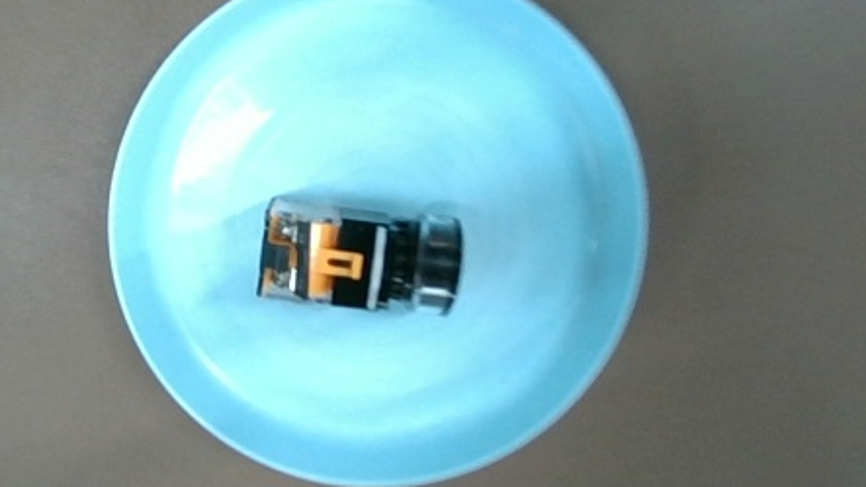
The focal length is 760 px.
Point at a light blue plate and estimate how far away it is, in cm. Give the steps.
Position in the image: (401, 87)
Opposite edges: (110, 221), (646, 221)
Apparent span = 646 - 110 = 536 px
Real span ≈ 18.3 cm
Distance from the camera = focal length · real span / apparent span = 760 · 18.3 / 536 = 25.9 cm
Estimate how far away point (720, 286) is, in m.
0.283
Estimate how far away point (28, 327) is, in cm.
28.1
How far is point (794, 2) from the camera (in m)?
0.261
